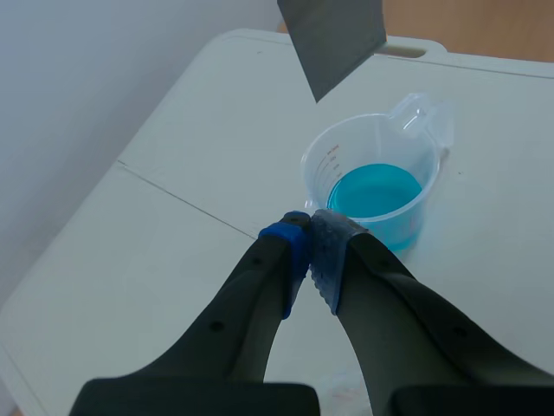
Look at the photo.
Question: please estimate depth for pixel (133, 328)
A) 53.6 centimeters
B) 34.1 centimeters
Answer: B

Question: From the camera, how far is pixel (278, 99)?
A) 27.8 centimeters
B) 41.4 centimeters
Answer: B

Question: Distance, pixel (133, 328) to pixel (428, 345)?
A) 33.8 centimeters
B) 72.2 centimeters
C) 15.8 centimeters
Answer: A

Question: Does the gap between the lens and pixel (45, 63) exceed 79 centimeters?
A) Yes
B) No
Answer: B

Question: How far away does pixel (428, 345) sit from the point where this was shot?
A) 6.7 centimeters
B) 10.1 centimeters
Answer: A

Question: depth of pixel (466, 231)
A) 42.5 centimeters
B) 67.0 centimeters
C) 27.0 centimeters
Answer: C

